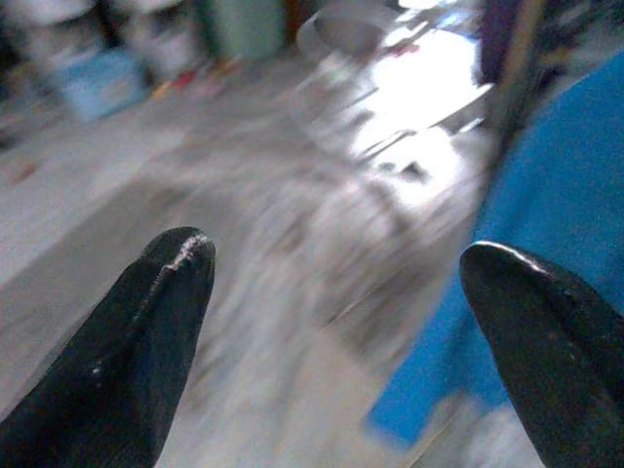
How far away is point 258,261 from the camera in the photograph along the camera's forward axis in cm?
105.6

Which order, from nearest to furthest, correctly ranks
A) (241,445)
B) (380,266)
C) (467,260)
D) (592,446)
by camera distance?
(592,446) → (467,260) → (241,445) → (380,266)

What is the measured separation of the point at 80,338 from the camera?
0.061 m

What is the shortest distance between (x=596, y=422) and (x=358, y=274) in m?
0.960

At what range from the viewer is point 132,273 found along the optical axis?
0.074 meters

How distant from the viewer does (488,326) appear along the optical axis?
0.299 ft

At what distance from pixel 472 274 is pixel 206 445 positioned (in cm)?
80.2

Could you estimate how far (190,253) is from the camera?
0.085 meters

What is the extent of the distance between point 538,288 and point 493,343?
20 mm

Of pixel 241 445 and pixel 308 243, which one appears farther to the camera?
pixel 308 243

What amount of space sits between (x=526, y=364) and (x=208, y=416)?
828mm

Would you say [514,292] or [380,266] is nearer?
[514,292]

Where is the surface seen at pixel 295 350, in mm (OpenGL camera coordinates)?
(-41, -252, -878)

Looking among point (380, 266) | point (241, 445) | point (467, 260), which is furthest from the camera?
point (380, 266)

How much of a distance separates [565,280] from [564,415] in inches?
0.93

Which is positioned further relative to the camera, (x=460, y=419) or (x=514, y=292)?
(x=460, y=419)

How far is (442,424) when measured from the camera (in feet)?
2.504

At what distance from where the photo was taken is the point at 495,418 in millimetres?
764

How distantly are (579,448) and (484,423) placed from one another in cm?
81.8

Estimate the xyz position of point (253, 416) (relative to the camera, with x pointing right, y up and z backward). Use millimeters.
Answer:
(-120, -358, -789)

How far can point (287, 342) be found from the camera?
89.1 centimetres

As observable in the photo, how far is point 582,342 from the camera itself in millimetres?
63

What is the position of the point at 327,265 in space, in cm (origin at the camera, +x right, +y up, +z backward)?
(3.3, -7.7, -104.2)
